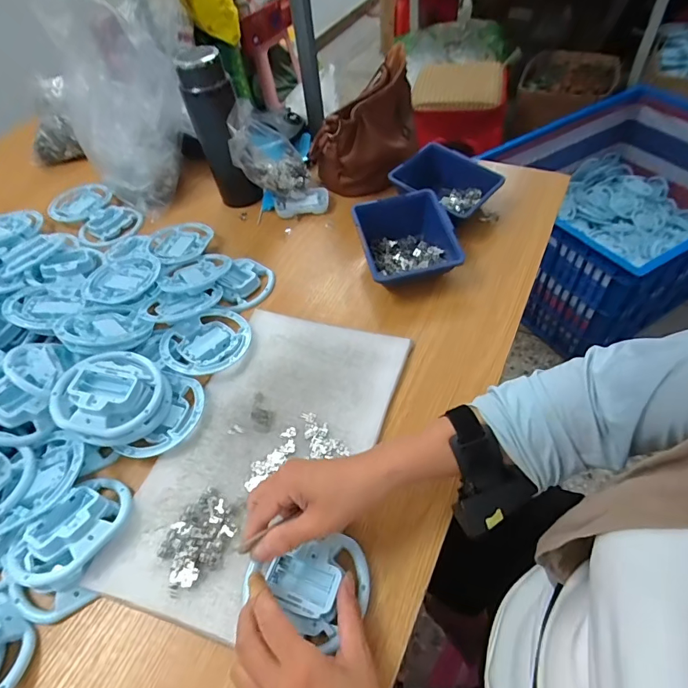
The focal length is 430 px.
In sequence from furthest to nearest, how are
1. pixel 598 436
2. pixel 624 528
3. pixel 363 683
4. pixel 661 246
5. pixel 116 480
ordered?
pixel 661 246
pixel 116 480
pixel 598 436
pixel 363 683
pixel 624 528

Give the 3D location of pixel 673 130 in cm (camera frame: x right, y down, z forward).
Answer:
(103.2, -66.7, 130.4)

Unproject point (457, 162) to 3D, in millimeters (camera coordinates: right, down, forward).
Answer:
(174, -280, 653)

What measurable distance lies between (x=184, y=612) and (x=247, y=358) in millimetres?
260

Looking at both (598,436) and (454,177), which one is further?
(454,177)

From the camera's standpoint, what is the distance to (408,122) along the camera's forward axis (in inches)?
28.80

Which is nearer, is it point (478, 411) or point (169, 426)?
point (478, 411)

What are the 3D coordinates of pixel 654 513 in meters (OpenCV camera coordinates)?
(0.165, 0.090, 0.226)

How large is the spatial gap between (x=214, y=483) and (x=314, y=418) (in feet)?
0.386

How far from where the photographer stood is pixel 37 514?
16.02 inches

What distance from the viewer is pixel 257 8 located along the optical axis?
1.824 m

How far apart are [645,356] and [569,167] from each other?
1.365 m

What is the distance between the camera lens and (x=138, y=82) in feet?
2.135

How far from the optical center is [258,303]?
1.951ft

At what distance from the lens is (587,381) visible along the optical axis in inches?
12.82

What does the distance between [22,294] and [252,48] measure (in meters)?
1.729

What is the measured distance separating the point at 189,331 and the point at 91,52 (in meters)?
0.435

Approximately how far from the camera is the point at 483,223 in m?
0.638

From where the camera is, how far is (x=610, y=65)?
1.488 meters

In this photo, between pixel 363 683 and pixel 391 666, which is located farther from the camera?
pixel 391 666

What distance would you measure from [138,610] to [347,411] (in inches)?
10.02

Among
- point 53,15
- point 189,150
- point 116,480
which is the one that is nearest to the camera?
point 116,480

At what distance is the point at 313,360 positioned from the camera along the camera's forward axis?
20.38 inches
